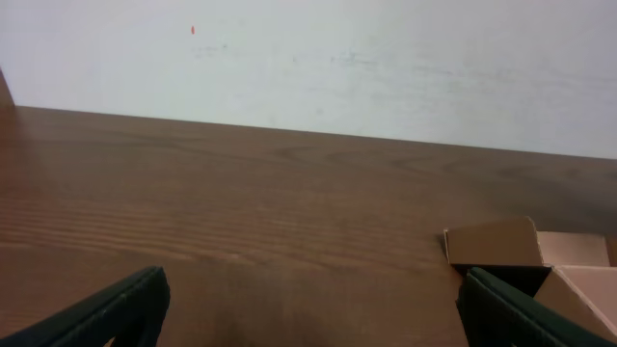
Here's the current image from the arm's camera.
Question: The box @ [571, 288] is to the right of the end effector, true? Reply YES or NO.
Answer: YES

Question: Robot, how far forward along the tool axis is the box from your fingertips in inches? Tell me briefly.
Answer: 3.1 inches.

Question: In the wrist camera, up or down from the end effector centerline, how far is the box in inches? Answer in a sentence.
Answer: Shift 3.3 inches down to line up.

